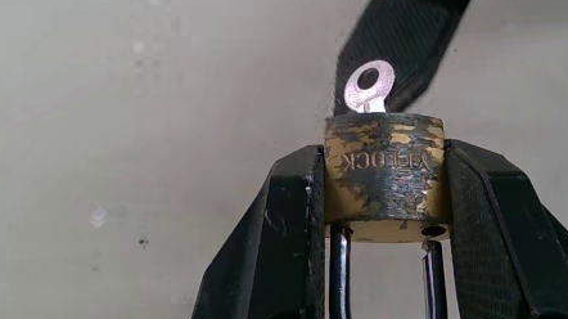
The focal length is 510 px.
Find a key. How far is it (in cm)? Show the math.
Pixel: (370, 85)
Edge pixels: (348, 79), (389, 92)
Span in pixels = √((389 − 348)² + (92 − 79)²) = 43 px
True span ≈ 1.0 cm
Distance = focal length × true span / span in pixels = 510 × 1.0 / 43 = 11.9 cm
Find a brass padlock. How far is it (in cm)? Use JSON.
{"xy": [386, 176], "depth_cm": 9.0}
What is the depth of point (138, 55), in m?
0.232
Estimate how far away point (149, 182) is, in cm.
19.0
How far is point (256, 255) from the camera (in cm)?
6.6
